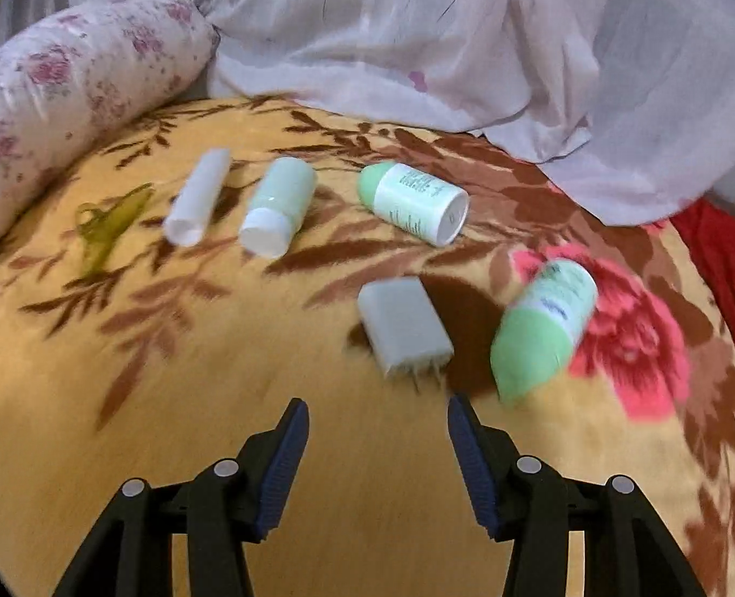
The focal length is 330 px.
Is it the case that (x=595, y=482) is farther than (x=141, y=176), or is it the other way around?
(x=141, y=176)

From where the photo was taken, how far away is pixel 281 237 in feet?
0.686

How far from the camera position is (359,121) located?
0.401 m

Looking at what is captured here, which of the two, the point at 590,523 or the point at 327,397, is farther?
the point at 327,397

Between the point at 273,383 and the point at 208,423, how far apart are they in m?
0.041

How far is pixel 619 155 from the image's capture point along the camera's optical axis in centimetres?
31.5

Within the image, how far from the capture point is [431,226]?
0.717 feet

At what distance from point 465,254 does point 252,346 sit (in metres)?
0.165

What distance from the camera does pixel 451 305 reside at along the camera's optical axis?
21.2 centimetres

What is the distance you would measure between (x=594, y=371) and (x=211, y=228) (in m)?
0.300

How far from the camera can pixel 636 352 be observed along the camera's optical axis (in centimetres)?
19.7

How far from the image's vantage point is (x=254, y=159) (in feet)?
1.048

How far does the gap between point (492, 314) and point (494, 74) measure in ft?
1.115

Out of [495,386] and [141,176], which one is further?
[141,176]

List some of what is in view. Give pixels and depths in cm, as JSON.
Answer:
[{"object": "bed", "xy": [214, 380], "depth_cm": 16.0}]

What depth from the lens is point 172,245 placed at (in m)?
0.221

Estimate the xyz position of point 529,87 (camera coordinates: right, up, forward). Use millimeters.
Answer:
(211, 288, 339)

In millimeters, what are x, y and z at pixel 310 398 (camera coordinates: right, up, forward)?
(-29, -50, 162)
